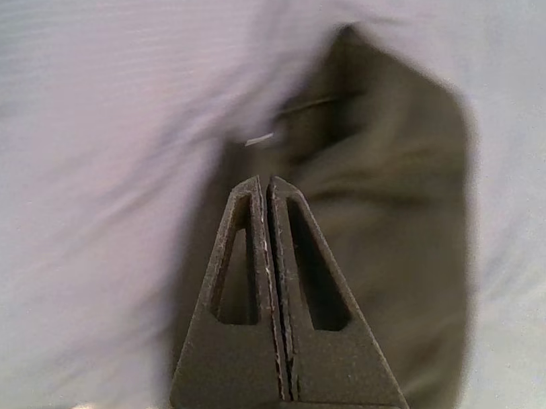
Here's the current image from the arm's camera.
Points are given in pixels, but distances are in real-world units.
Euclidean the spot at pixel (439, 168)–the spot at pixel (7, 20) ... 37 cm
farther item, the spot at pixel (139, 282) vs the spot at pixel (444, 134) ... the spot at pixel (444, 134)
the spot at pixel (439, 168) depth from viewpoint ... 42 cm
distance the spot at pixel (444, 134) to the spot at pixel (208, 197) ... 22 cm
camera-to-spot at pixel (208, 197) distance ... 35 cm
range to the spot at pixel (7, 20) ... 28 cm
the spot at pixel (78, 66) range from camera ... 30 cm
